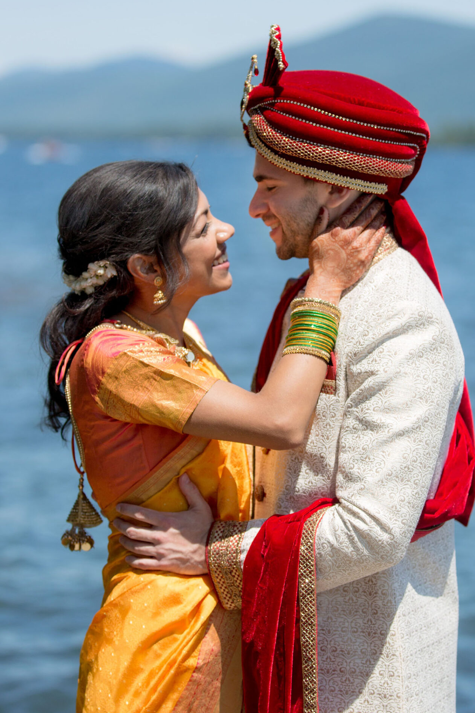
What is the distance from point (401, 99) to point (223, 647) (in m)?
1.32

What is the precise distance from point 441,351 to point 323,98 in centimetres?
61

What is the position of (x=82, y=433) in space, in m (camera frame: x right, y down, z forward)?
(-0.37, 0.19, 2.35)

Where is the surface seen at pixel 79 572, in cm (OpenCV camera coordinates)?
(-108, 148, 663)

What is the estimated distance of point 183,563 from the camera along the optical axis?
2.25 m

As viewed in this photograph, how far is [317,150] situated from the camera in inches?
82.8

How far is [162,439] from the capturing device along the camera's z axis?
7.45 ft

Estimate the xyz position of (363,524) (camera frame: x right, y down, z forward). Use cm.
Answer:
(26, 35, 200)

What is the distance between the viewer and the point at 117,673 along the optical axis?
221cm

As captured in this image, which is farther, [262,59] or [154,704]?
[262,59]

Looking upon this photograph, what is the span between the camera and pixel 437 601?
2.34 metres

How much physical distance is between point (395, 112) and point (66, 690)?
4081 mm

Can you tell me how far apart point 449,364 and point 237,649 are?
0.84 metres

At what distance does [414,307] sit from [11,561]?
5.21 metres

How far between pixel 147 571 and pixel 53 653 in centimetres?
360

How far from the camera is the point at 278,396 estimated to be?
6.77 feet

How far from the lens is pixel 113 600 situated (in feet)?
7.47

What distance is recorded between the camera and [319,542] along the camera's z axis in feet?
6.78

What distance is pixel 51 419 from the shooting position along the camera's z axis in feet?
8.63

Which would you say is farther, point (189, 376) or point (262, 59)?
point (262, 59)
